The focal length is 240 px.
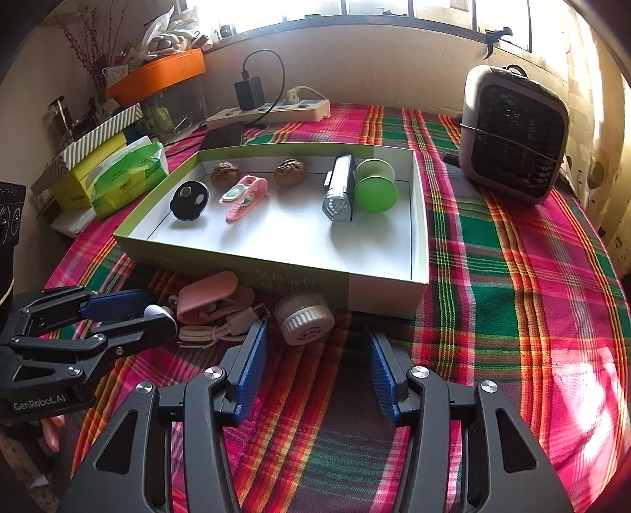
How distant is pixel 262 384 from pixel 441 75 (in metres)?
0.584

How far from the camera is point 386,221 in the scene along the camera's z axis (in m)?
0.179

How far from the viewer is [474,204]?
0.186 meters

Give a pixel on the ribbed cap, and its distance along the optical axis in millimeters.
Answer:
(304, 322), 108 millimeters

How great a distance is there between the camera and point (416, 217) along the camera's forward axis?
0.508 ft

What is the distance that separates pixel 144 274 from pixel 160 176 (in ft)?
0.598

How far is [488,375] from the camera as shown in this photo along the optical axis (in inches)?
3.86

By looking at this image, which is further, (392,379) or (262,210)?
(262,210)

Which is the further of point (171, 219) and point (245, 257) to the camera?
point (171, 219)

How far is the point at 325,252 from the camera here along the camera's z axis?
0.165m

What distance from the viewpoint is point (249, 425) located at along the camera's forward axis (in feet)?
0.329

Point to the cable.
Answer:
[221,330]

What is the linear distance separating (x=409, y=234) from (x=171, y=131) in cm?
58.6

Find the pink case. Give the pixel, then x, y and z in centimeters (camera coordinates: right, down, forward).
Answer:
(209,296), at (-5.8, 1.8, 12.5)

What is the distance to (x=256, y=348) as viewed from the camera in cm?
9.4

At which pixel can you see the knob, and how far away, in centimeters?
[158,312], 12.6 centimeters

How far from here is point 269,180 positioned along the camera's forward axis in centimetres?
23.5

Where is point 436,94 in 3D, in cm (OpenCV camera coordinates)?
(26.2, -36.3, 37.3)

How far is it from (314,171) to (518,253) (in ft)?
0.668

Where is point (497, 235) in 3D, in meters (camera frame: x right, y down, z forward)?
(0.155, -0.025, 0.161)

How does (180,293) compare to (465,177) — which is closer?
(180,293)
